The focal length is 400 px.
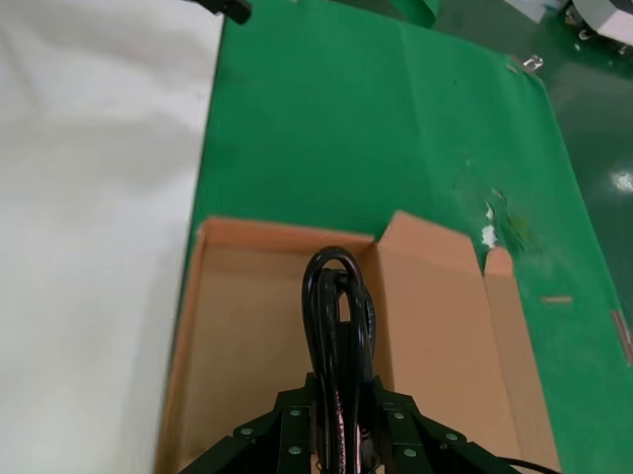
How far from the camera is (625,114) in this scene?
225.2cm

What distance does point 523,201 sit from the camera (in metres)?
0.589

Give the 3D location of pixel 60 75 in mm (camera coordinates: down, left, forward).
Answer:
(-185, 293, 455)

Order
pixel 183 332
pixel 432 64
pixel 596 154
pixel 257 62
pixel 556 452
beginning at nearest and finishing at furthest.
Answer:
pixel 183 332 < pixel 556 452 < pixel 257 62 < pixel 432 64 < pixel 596 154

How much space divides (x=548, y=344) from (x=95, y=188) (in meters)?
0.554

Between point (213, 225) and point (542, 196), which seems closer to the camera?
point (213, 225)

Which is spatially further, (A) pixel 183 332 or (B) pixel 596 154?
(B) pixel 596 154

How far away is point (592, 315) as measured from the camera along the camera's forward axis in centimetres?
52.9

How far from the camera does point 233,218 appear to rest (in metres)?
0.444

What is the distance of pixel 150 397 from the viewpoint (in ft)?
1.108

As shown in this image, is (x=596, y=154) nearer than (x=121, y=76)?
No

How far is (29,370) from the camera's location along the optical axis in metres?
0.320

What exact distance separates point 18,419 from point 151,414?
9.5 centimetres

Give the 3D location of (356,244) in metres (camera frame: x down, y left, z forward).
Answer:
(0.008, -0.043, 0.426)

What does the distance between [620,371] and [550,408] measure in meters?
0.134

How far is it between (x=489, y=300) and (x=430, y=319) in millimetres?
120

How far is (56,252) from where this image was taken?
36.7cm

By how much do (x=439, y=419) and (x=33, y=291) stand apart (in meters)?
0.386

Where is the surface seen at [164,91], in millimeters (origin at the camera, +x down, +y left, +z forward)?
(-180, 187, 491)

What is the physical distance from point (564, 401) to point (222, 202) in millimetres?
463

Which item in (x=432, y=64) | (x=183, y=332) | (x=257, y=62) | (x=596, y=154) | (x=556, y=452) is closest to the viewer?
(x=183, y=332)

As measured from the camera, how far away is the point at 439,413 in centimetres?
37.6

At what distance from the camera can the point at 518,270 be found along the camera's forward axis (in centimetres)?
52.8
